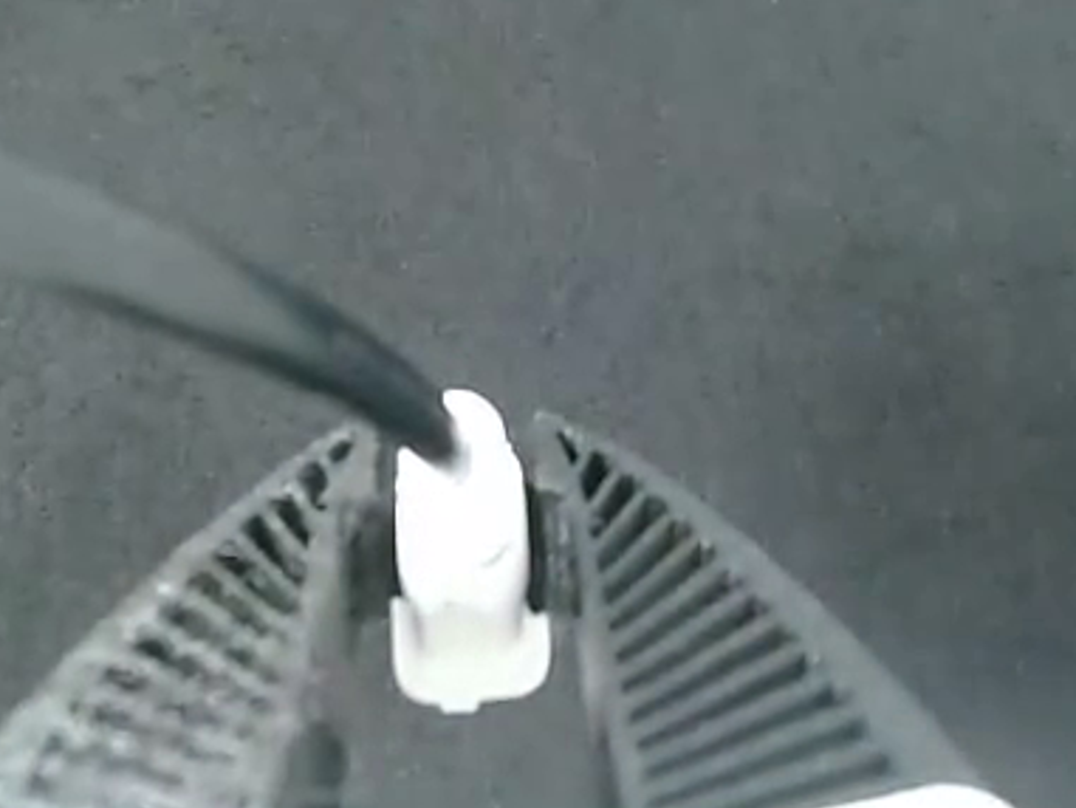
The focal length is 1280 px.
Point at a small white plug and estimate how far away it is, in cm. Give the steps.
Pixel: (467, 572)
Endpoints: (396, 552), (529, 552)
Span in pixels = 529 - 396 = 133 px
Real span ≈ 1.2 cm
Depth = focal length * real span / span in pixels = 1280 * 1.2 / 133 = 11.5 cm
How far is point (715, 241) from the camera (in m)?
0.263
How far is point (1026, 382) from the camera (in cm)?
25.1
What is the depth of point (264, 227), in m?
0.265
